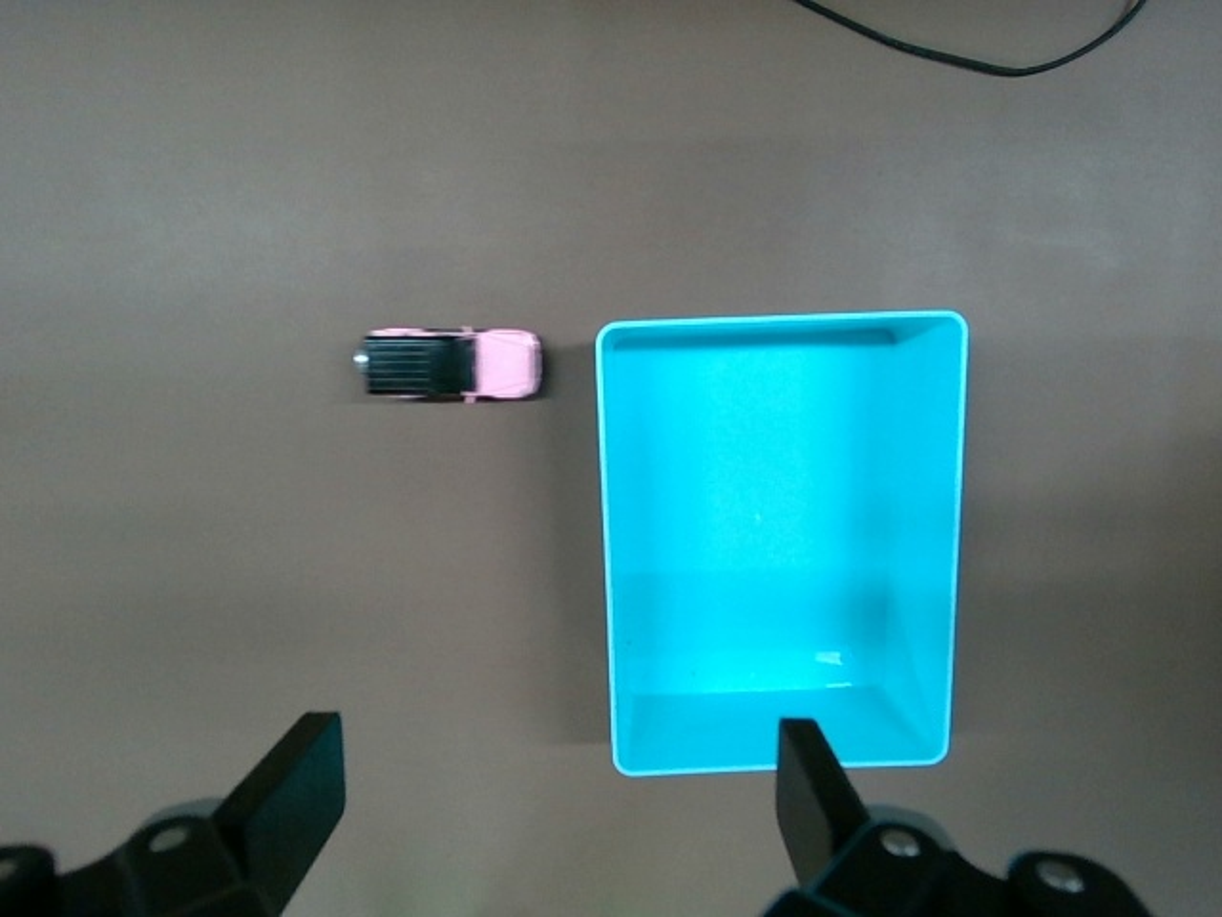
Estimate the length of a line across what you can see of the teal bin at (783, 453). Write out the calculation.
Actual span ≈ 26.2 cm
Edge pixels: (605, 548), (957, 538)
Span in pixels = √((957 - 605)² + (548 - 538)²) = 352 px
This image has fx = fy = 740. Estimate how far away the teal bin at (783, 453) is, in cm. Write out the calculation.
Depth = focal length · actual span / span in pixels = 740 · 26.2 / 352 = 55.1 cm
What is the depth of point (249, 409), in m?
0.583
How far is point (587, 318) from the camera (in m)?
0.571
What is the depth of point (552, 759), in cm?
63.6
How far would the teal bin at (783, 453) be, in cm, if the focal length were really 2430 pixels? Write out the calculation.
Depth = focal length · actual span / span in pixels = 2430 · 26.2 / 352 = 180.9 cm
